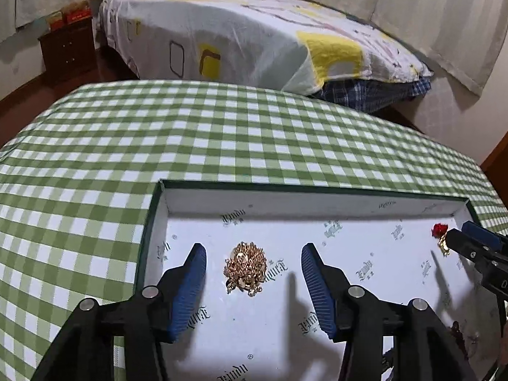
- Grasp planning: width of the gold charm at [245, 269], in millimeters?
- Something like 26 mm.
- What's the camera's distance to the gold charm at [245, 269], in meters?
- 0.134 m or so.
